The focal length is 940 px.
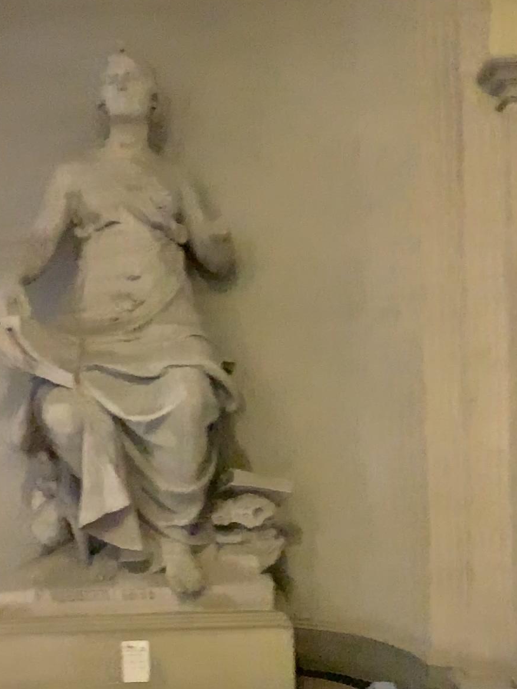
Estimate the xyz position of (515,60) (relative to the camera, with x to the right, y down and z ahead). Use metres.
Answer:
(1.23, -1.36, 4.59)

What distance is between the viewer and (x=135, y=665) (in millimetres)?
4768

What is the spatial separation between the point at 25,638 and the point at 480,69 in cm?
367

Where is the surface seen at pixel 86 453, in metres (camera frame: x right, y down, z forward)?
(-0.86, 0.55, 4.69)

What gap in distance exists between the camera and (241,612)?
190 inches

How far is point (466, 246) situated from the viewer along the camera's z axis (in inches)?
190

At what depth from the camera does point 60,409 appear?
4.73 metres

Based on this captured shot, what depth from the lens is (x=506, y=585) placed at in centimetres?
467

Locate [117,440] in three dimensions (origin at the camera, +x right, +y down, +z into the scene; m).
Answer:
(-0.71, 0.49, 4.72)

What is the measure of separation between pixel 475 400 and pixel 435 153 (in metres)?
1.31

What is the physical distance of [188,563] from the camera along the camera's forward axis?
16.2 feet

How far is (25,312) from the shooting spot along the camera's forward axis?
15.8 ft

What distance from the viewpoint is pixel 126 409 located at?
470 centimetres

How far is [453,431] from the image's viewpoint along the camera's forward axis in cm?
485
